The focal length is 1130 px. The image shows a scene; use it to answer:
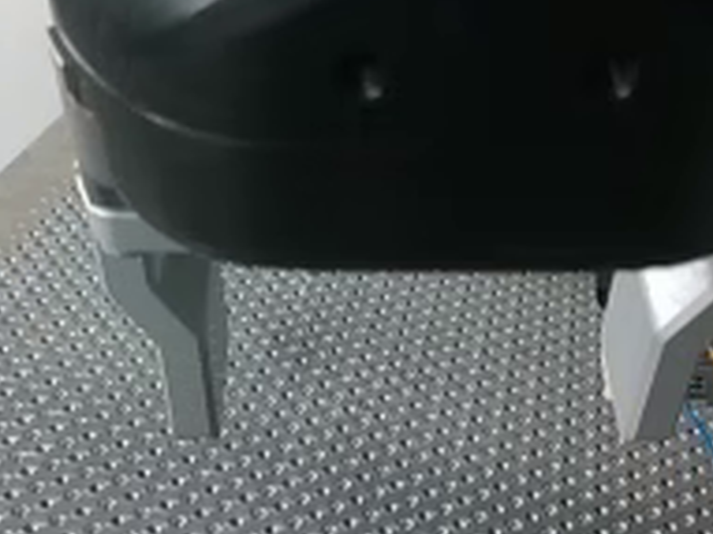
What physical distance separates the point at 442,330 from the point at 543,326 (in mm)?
78

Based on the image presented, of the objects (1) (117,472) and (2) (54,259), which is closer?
(1) (117,472)

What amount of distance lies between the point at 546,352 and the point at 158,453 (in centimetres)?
29.5

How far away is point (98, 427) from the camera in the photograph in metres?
0.658

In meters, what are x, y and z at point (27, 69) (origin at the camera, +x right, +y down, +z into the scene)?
(-0.452, -0.271, 1.582)

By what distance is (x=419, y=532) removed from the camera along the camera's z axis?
0.621 metres

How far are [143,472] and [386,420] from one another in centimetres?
15.8

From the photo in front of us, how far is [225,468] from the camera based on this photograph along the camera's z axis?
642 mm

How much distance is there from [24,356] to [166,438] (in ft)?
0.378

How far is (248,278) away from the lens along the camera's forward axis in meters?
0.820

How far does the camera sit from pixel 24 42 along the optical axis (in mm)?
1563

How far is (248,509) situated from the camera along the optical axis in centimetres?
61.7

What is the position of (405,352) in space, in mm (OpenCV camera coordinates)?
(33, 59, 771)

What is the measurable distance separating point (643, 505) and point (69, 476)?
0.335 m

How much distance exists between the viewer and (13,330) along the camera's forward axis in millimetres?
727

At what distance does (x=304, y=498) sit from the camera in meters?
0.631

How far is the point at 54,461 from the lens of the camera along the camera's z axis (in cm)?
62.7

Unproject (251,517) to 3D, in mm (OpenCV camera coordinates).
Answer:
(-57, 137, 612)

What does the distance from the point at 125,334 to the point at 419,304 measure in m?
0.217
